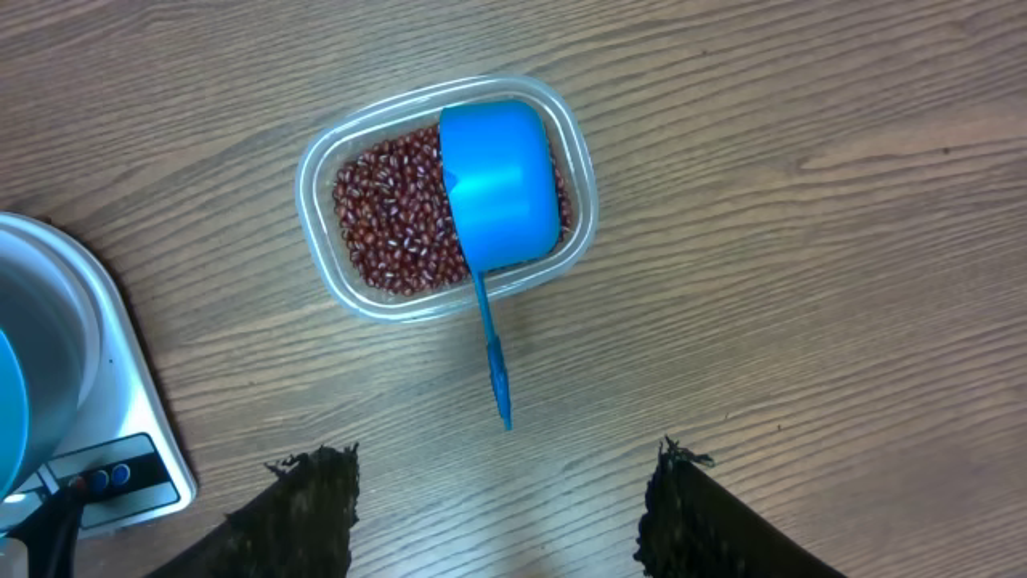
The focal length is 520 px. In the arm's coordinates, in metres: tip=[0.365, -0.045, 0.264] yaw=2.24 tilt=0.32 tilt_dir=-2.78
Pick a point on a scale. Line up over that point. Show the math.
Scale: at (119, 455)
Spot straight below the gripper: (475, 304)
Gap right in the picture ≈ -0.230 m
Gap up in the picture ≈ -0.106 m
Picture right, in the arm's axes = (cos(yaw), sin(yaw)) = (cos(2.24), sin(2.24)) = (-0.620, 0.784)
Picture up, in the arm's axes = (-sin(yaw), cos(yaw)) = (-0.784, -0.620)
Move = gap right * picture right + gap up * picture up = -0.230 * (-0.620, 0.784) + (-0.106) * (-0.784, -0.620) = (0.226, -0.115) m
New position = tip + move = (0.365, -0.045) + (0.226, -0.115) = (0.591, -0.160) m
Length of the move = sqrt(0.226^2 + (-0.115)^2) = 0.254 m
Lined up before the move (within 0.02 m)? 0.254 >= 0.02, so no
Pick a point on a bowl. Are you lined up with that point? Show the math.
Bowl: at (405, 113)
Spot straight below the gripper: (475, 304)
Gap right in the picture ≈ -0.038 m
Gap up in the picture ≈ 0.105 m
Picture right, in the arm's axes = (cos(yaw), sin(yaw)) = (cos(2.24), sin(2.24)) = (-0.620, 0.784)
Picture up, in the arm's axes = (-sin(yaw), cos(yaw)) = (-0.784, -0.620)
Move = gap right * picture right + gap up * picture up = -0.038 * (-0.620, 0.784) + 0.105 * (-0.784, -0.620) = (-0.059, -0.095) m
New position = tip + move = (0.365, -0.045) + (-0.059, -0.095) = (0.306, -0.140) m
Length of the move = sqrt((-0.059)^2 + (-0.095)^2) = 0.112 m
Lined up (within 0.02 m)? 0.112 >= 0.02, so no
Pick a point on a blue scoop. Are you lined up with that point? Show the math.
Blue scoop: at (498, 166)
Spot straight below the gripper: (475, 304)
Gap right in the picture ≈ 0.008 m
Gap up in the picture ≈ 0.070 m
Picture right, in the arm's axes = (cos(yaw), sin(yaw)) = (cos(2.24), sin(2.24)) = (-0.620, 0.784)
Picture up, in the arm's axes = (-sin(yaw), cos(yaw)) = (-0.784, -0.620)
Move = gap right * picture right + gap up * picture up = 0.008 * (-0.620, 0.784) + 0.070 * (-0.784, -0.620) = (-0.060, -0.037) m
New position = tip + move = (0.365, -0.045) + (-0.060, -0.037) = (0.305, -0.082) m
Length of the move = sqrt((-0.060)^2 + (-0.037)^2) = 0.070 m
Lined up (within 0.02 m)? 0.070 >= 0.02, so no
